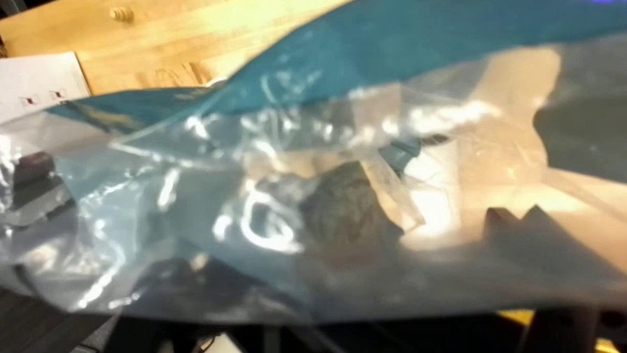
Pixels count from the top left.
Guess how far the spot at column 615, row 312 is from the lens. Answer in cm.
11.2 centimeters
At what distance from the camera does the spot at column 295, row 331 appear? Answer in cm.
8.7 centimeters
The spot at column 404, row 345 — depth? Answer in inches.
3.0 inches
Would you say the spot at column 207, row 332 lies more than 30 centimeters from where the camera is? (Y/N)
N
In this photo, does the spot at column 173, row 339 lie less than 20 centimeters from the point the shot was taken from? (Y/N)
Y
